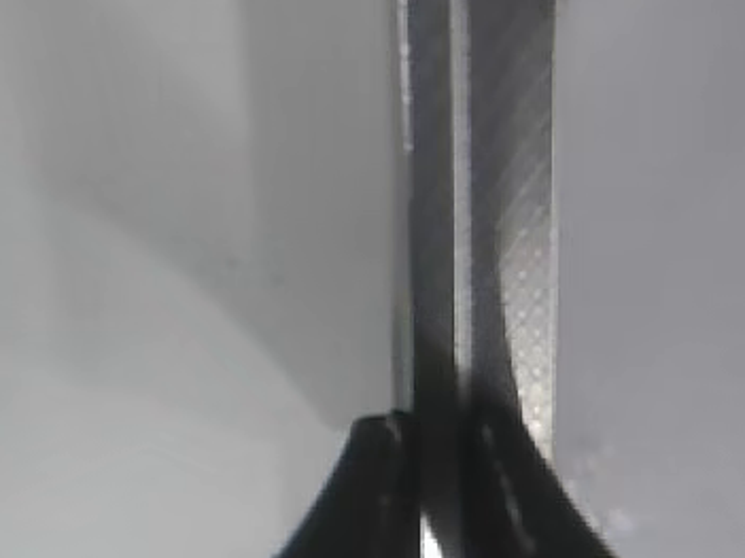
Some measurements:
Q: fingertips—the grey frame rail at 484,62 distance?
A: approx. 5.4 cm
